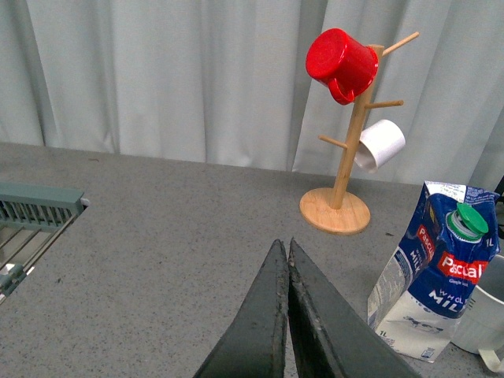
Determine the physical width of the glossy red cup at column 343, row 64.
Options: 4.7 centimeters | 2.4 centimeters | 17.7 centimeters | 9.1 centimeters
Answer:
9.1 centimeters
